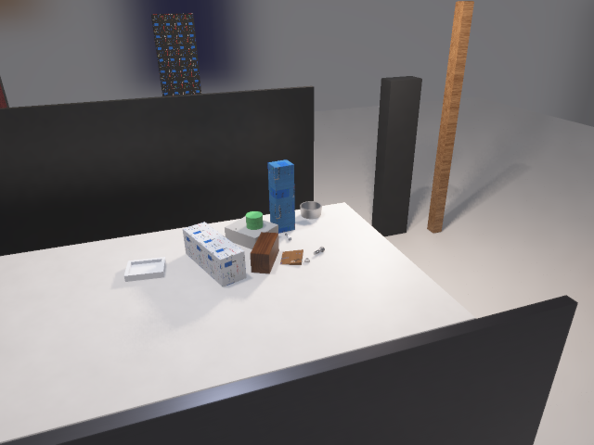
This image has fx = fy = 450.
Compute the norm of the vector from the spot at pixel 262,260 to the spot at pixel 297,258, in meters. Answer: 0.098
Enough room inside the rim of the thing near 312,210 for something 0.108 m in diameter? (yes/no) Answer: no
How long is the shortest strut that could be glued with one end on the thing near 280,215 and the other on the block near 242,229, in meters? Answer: 0.012
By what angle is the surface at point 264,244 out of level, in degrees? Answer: 0
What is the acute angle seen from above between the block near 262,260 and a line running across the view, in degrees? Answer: 80
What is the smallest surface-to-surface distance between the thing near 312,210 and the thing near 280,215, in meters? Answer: 0.051
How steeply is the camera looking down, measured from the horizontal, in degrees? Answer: 26
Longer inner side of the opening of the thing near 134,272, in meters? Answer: 0.068
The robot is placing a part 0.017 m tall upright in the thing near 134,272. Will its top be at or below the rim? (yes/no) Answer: no
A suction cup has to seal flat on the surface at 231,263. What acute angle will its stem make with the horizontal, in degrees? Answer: 0
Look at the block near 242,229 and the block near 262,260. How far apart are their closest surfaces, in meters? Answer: 0.009
